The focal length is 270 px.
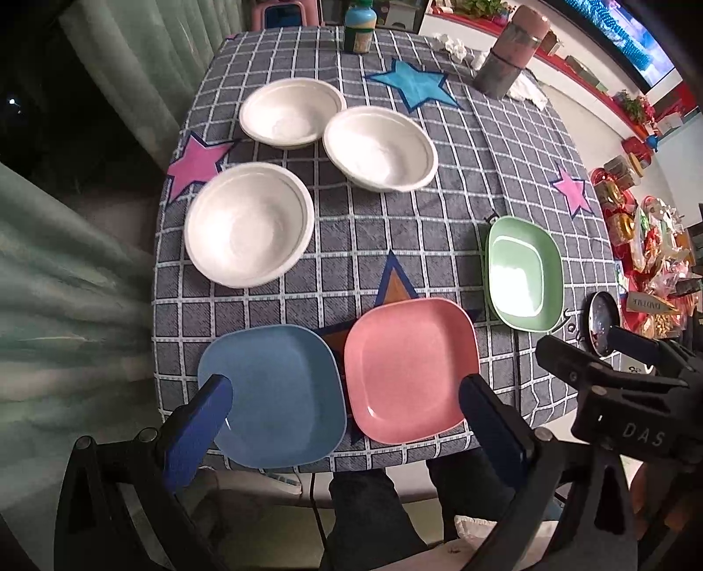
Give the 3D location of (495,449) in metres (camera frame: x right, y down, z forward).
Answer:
(0.049, 0.053, 0.070)

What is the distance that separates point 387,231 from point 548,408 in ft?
1.12

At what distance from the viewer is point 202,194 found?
0.803ft

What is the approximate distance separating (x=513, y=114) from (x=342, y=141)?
1.207 ft

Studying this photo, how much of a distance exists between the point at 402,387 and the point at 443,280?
13.0 cm

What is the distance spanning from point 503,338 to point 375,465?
21.7 centimetres

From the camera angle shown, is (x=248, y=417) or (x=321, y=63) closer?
(x=248, y=417)

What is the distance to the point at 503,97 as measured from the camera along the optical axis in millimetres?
372

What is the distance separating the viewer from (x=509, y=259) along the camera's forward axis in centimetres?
31.2

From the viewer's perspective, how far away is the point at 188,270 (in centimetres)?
26.5

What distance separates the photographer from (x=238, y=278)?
257mm

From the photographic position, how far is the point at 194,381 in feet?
0.82

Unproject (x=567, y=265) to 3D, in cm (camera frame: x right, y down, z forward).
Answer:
(34.3, -4.3, 32.7)

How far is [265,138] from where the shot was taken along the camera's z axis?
0.884 feet

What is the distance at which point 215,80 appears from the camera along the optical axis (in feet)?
1.02

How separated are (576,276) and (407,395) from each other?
0.34 metres

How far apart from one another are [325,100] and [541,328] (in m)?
0.42

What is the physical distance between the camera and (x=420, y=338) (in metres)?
0.28

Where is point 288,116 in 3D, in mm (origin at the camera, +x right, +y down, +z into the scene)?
(-84, -237, 304)
